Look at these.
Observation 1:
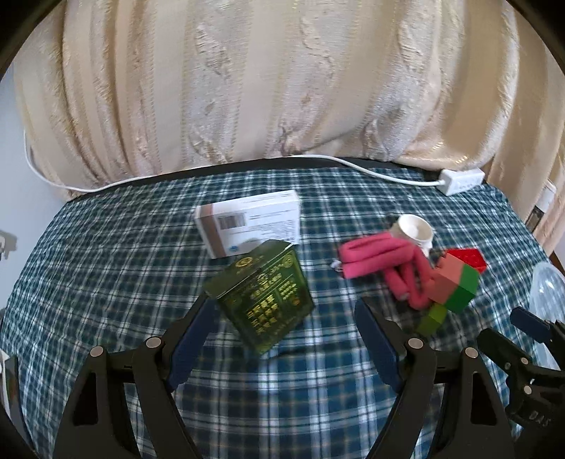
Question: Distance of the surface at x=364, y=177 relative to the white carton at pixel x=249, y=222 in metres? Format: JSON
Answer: {"result_m": 0.247}

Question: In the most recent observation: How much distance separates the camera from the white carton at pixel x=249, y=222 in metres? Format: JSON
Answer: {"result_m": 0.207}

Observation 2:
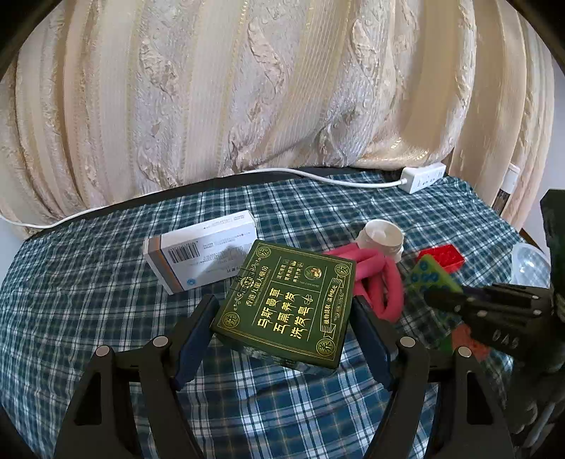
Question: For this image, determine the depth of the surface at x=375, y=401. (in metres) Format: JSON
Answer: {"result_m": 0.120}

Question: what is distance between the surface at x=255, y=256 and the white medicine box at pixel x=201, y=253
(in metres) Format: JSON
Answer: {"result_m": 0.074}

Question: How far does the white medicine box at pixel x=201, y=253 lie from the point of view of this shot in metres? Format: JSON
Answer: {"result_m": 0.178}

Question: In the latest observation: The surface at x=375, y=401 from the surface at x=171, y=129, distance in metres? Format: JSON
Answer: {"result_m": 0.429}

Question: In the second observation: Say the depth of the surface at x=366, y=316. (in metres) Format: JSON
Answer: {"result_m": 0.093}

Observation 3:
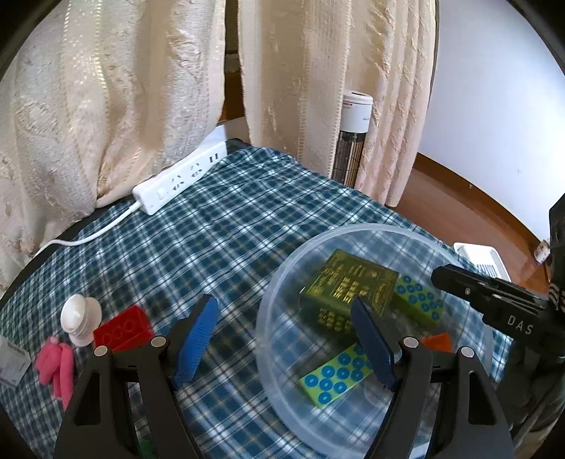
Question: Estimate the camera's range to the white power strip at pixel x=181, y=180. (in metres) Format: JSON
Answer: {"result_m": 0.305}

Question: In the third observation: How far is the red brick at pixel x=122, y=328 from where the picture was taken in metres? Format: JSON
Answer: {"result_m": 0.145}

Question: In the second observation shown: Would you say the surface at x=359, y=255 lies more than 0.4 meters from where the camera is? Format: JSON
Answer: {"result": false}

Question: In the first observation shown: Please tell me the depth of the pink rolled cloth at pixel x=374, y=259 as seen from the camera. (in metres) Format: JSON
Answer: {"result_m": 0.198}

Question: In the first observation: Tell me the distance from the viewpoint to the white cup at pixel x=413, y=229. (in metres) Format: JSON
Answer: {"result_m": 0.235}

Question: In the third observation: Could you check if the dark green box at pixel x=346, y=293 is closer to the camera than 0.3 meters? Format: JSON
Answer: {"result": true}

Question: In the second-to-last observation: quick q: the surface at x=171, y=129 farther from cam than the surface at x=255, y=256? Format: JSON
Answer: {"result": true}

